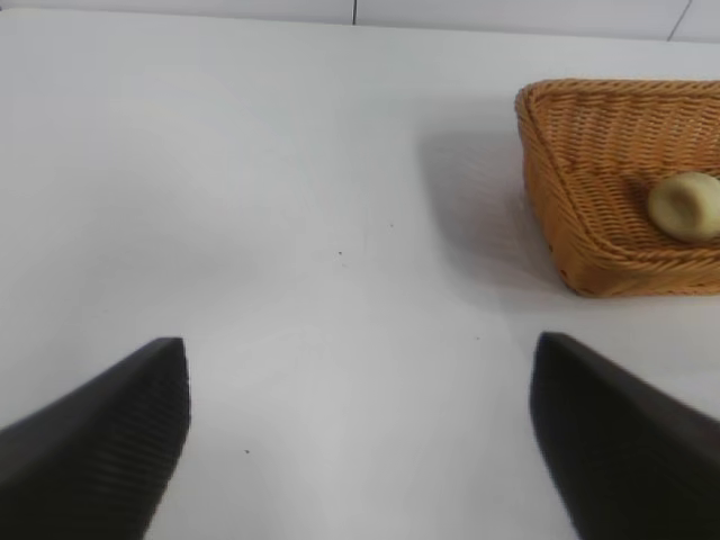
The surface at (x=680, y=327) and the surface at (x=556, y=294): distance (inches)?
3.6
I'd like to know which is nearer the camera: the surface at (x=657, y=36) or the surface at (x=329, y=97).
surface at (x=329, y=97)
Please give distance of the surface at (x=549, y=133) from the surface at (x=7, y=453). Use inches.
19.5
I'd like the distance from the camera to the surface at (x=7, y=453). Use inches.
2.9
